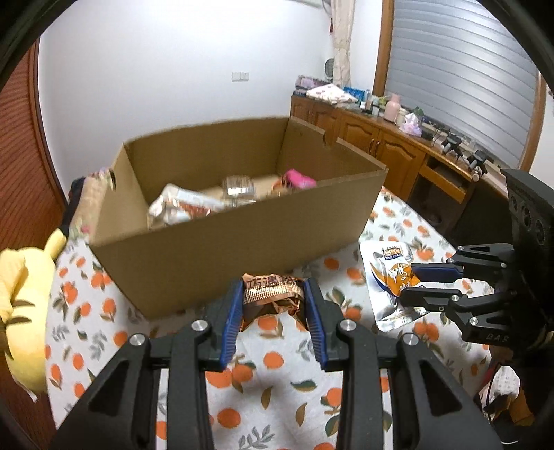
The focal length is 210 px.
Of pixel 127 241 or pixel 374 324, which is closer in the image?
pixel 127 241

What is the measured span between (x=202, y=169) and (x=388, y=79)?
1.986 metres

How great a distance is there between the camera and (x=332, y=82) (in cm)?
181.9

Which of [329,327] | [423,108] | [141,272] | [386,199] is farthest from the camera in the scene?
[423,108]

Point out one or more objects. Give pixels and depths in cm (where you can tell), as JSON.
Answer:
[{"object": "clear plastic pack", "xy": [239, 189]}, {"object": "open cardboard box", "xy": [208, 253], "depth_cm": 16.3}, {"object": "wooden sideboard", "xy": [381, 138], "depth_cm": 126.4}, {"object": "yellow plush toy", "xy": [24, 305]}, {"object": "pink packet", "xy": [300, 180], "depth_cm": 33.6}, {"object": "silver snack bag", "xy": [180, 208], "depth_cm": 30.0}]

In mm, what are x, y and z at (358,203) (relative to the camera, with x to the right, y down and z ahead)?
(96, -31, 230)

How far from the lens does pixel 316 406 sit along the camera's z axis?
14.1 cm

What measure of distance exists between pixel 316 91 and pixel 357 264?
192.0 centimetres

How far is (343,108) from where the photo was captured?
1491 mm

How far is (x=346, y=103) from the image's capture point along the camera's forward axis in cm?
152.6

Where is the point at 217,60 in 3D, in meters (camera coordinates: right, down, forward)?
(-0.514, -1.511, 1.404)

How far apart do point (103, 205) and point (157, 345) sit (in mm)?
145

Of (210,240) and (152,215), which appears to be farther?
(152,215)

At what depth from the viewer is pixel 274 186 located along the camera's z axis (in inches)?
13.98

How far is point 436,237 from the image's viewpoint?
328mm

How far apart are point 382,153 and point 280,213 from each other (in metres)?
1.457

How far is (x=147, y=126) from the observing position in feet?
4.884

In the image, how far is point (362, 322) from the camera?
209 mm
